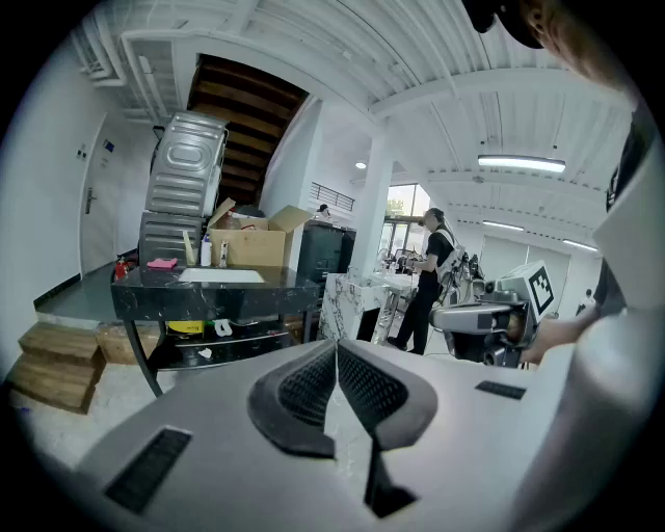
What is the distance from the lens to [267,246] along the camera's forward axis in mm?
1104

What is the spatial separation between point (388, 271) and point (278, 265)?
1482mm

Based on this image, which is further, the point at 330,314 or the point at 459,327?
the point at 330,314

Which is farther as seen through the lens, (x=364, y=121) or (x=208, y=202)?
(x=364, y=121)

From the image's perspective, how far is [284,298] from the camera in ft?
2.524

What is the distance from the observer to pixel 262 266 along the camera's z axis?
1.113 m

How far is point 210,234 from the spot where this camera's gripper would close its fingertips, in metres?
1.133

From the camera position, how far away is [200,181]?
0.892 meters

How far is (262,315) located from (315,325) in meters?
1.068

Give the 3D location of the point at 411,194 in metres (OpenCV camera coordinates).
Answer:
(3.188, -2.835, 5.622)

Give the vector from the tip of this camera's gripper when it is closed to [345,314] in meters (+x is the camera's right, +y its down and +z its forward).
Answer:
(0.102, 0.381, 1.224)

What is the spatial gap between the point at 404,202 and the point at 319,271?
5.730m

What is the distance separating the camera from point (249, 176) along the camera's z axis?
2.150 meters

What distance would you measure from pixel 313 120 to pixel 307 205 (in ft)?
3.364

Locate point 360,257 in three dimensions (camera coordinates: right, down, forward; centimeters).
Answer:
(33.3, -9.5, 190.0)

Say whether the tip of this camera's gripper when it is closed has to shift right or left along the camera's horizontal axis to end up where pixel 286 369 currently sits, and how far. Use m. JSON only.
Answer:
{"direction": "left", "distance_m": 0.030}

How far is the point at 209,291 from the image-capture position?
541 millimetres

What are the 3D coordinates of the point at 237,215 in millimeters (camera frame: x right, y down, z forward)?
(-1122, -581, 1631)

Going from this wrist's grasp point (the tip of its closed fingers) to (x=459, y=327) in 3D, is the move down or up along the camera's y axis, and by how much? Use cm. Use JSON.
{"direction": "down", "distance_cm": 2.3}

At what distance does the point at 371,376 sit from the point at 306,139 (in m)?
2.003

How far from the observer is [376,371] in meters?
0.066

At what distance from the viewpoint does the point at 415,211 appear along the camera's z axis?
5.787 metres

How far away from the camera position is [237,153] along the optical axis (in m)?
1.752

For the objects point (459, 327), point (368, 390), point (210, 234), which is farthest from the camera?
point (210, 234)

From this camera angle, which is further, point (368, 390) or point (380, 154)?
point (380, 154)

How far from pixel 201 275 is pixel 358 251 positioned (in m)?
1.612

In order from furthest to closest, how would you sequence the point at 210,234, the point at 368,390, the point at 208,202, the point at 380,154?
the point at 380,154 > the point at 208,202 > the point at 210,234 > the point at 368,390
